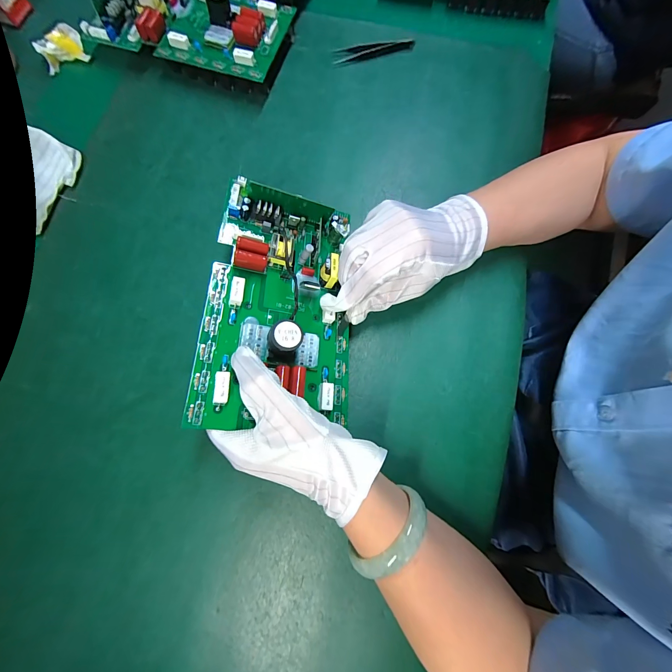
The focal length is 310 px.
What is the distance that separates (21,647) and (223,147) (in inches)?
19.93

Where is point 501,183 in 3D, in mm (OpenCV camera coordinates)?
(163, -150, 307)

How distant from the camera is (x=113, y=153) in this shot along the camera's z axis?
36.4 centimetres

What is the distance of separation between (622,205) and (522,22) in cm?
33.6

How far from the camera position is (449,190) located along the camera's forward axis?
371mm

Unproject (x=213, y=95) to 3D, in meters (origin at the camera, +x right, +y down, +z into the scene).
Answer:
(-0.152, -0.297, 0.384)

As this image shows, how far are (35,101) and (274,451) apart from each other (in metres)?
0.503

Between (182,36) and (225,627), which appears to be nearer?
(225,627)

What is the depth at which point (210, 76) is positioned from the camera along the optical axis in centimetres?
37.9

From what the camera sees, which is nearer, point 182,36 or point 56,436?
point 56,436

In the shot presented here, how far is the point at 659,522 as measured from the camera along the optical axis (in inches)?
7.43

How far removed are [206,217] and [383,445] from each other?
11.98 inches

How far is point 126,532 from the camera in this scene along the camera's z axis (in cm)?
27.6

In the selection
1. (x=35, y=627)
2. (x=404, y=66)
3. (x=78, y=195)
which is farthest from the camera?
(x=404, y=66)

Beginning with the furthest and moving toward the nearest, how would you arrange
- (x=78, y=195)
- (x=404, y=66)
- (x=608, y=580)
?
(x=404, y=66) → (x=78, y=195) → (x=608, y=580)

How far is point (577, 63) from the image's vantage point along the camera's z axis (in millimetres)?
634

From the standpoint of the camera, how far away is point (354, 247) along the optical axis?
0.248 meters

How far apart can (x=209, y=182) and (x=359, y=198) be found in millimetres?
174

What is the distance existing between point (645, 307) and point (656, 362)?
0.238ft

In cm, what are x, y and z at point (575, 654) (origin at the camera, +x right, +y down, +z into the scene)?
(14.8, 19.6, 19.2)

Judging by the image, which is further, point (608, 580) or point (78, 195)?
point (78, 195)

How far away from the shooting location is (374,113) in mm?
385

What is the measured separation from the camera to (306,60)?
1.307 feet
